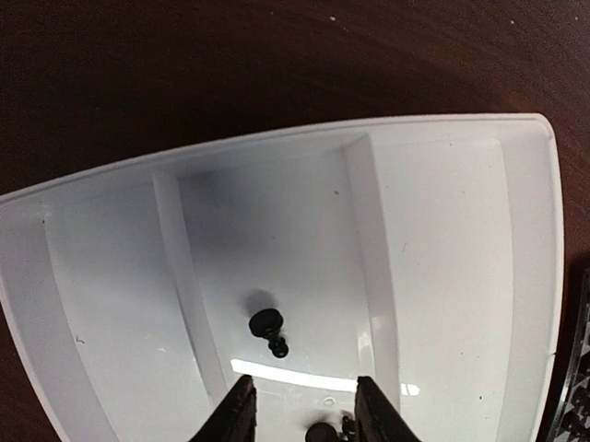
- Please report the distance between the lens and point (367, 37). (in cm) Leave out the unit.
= 14.2
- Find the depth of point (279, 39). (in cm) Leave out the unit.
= 13.5
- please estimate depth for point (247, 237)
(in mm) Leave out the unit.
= 137
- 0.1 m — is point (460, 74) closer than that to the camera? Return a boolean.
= False
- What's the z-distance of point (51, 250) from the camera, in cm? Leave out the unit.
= 12.1
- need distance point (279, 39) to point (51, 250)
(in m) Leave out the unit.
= 0.157
